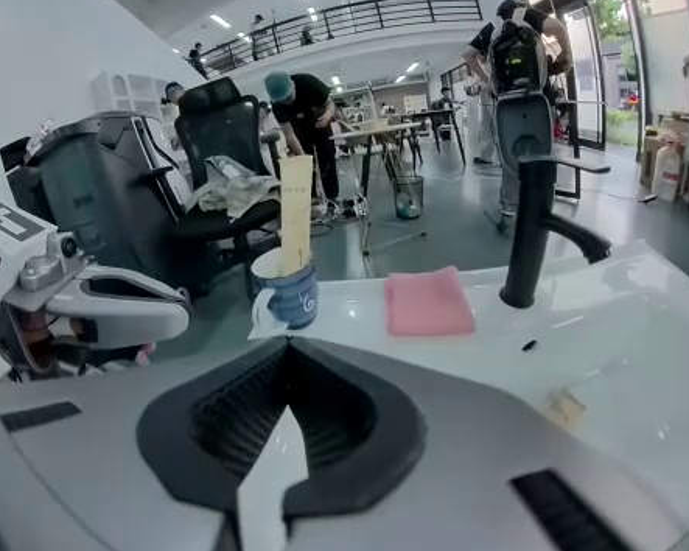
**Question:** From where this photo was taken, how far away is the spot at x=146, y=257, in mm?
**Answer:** 822 mm

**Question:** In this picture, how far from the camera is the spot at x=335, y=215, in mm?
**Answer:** 1830 mm

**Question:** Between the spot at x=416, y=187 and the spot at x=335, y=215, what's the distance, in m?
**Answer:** 0.65 m

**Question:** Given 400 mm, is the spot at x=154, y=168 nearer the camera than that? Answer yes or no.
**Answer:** no

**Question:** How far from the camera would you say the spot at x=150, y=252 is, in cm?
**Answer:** 84 cm

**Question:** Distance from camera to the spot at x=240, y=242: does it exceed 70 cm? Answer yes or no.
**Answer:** yes

